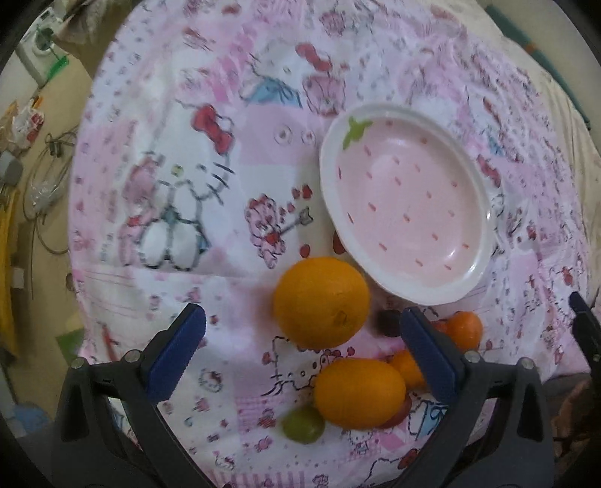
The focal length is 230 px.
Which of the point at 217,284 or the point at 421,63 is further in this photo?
the point at 421,63

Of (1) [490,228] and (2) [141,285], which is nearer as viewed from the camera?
(2) [141,285]

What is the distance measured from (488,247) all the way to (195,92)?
1.023ft

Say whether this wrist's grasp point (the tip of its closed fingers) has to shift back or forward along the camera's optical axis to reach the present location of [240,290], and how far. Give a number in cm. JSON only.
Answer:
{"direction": "forward", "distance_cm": 2.1}

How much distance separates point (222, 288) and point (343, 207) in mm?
104

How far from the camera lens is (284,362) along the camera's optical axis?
14.9cm

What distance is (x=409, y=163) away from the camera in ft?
0.696

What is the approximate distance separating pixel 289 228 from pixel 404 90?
231mm

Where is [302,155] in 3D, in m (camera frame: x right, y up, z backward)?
(0.001, 0.069, -0.179)

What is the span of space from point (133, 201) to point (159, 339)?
0.125 m

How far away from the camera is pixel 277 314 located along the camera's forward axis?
13.6 cm

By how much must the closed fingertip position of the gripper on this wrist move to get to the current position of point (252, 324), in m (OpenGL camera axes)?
(-0.034, -0.022, -0.019)

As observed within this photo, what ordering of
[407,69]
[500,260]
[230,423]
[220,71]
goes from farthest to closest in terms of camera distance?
1. [407,69]
2. [500,260]
3. [220,71]
4. [230,423]

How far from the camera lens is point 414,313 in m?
0.095

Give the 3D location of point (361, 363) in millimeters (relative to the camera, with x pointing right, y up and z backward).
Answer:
(39, -81, -133)

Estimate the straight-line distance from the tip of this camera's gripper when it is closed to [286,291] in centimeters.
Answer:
1.0

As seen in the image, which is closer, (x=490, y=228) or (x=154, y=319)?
(x=154, y=319)

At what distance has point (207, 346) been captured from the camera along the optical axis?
0.441 ft

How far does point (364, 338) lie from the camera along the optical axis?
168mm

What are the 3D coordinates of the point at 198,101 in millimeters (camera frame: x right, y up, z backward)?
(-85, 116, -153)

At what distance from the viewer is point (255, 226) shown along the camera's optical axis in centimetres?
16.6

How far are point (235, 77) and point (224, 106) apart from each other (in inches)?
1.68

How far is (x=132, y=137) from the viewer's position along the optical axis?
15.5 centimetres

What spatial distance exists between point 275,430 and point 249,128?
246mm

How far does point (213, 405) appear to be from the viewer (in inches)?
4.98

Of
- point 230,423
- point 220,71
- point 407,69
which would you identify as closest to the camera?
point 230,423

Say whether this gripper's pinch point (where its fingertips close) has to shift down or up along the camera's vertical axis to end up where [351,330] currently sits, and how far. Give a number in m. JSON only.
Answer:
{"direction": "down", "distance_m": 0.020}
